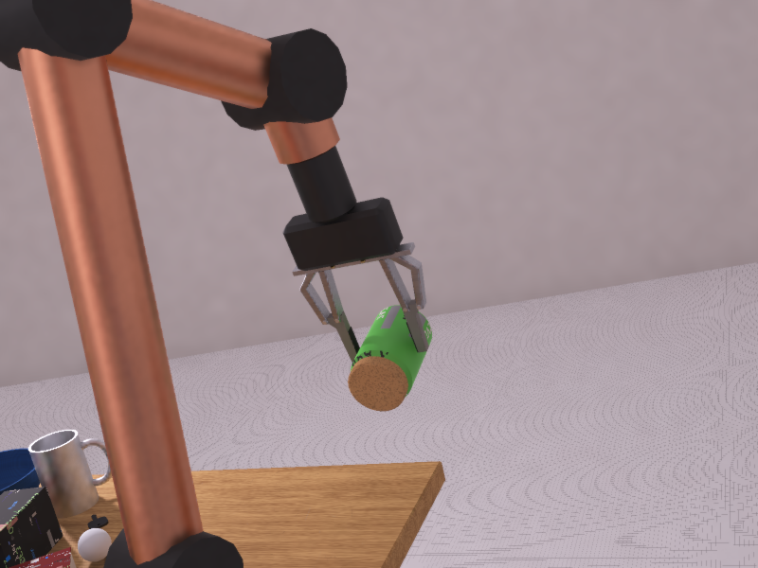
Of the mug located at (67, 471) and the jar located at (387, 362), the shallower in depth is the jar.
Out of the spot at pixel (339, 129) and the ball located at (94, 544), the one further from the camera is the spot at pixel (339, 129).
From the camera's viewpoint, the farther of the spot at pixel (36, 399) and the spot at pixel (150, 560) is the spot at pixel (36, 399).
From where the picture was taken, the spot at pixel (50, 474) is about 1.3 metres away.
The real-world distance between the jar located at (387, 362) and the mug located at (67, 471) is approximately 0.6 metres.
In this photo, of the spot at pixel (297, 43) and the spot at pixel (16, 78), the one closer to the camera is the spot at pixel (297, 43).
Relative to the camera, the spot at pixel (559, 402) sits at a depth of 3.4 metres.
